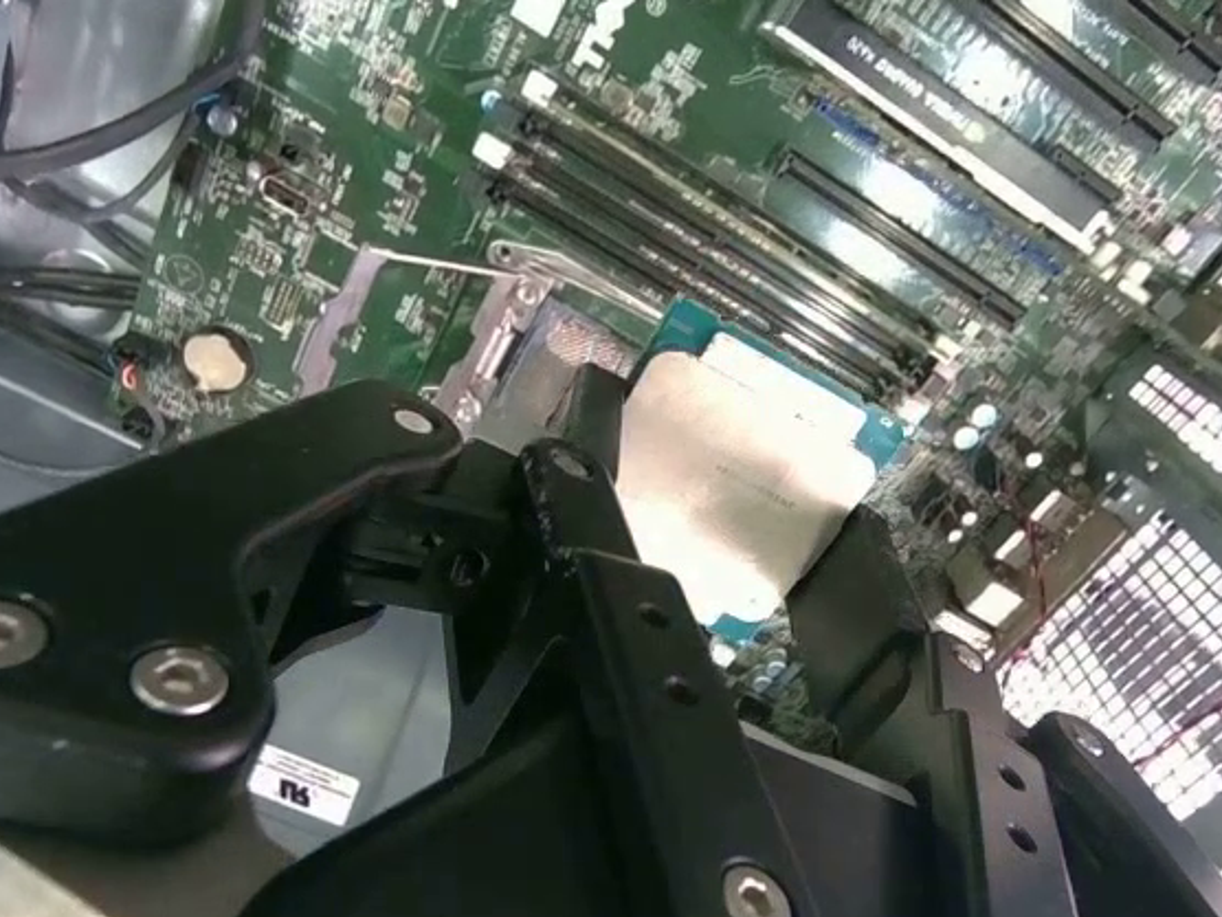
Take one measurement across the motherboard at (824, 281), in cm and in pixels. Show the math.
Actual size ≈ 33.2 cm
Endpoints: (143, 281), (1192, 281)
Size in the image = 1192 - 143 = 1049 px
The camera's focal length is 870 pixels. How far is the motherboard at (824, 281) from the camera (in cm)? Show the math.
Distance from the camera = focal length · actual size / size in the image = 870 · 33.2 / 1049 = 27.5 cm
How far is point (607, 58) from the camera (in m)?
0.24
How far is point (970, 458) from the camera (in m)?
0.30
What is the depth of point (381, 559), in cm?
10.1
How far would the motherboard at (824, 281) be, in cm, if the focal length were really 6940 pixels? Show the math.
Distance from the camera = focal length · actual size / size in the image = 6940 · 33.2 / 1049 = 219.6 cm
